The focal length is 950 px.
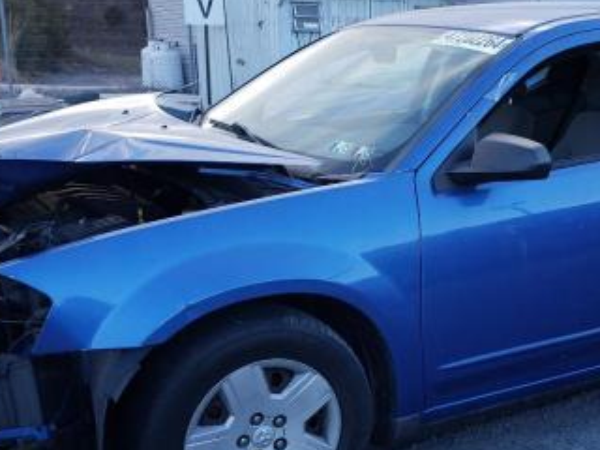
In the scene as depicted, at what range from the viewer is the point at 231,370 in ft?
9.34

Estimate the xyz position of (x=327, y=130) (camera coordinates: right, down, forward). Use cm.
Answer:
(11, -36, 367)

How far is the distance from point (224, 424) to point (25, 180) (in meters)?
1.18

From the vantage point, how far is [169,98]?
17.5 feet

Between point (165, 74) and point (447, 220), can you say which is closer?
point (447, 220)

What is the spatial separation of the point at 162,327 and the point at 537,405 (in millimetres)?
1971

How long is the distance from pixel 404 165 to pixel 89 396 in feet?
4.07

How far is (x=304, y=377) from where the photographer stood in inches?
116

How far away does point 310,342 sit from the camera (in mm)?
2923

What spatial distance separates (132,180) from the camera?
11.9ft

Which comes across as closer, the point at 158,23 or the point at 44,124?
the point at 44,124

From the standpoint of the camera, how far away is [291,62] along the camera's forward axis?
452 centimetres

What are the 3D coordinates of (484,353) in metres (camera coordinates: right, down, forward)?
(0.65, 0.45, 3.30)

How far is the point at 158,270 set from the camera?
2.79 metres

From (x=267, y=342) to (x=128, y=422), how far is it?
0.46m

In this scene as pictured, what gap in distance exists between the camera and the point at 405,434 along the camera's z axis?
326 cm

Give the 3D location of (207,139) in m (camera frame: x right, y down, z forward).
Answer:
(-0.34, -0.31, 3.54)

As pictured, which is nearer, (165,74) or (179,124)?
(179,124)

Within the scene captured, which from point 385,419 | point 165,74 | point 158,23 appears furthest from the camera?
point 158,23

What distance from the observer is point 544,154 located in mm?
3076

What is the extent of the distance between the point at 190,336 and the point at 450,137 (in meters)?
1.12

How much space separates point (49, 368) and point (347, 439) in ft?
3.14

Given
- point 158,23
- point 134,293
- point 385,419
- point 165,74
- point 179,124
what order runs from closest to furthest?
point 134,293 → point 385,419 → point 179,124 → point 165,74 → point 158,23
